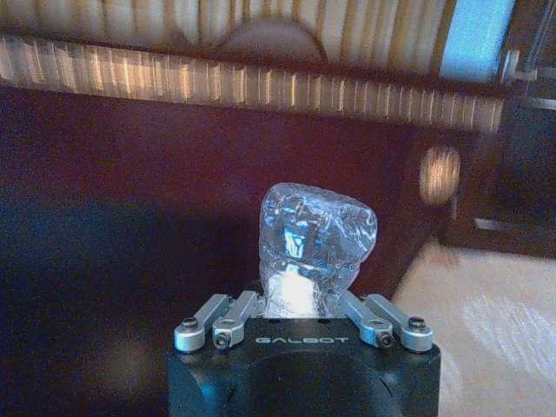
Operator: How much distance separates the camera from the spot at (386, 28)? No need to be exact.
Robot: about 1.8 metres
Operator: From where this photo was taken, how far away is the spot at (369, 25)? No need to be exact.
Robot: about 1.8 metres
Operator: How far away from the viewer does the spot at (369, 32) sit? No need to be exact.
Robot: about 1.8 metres
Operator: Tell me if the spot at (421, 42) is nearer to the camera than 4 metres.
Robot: yes
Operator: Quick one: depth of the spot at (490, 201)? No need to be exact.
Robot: about 1.8 metres
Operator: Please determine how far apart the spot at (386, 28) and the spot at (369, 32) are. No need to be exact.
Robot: about 0.1 metres
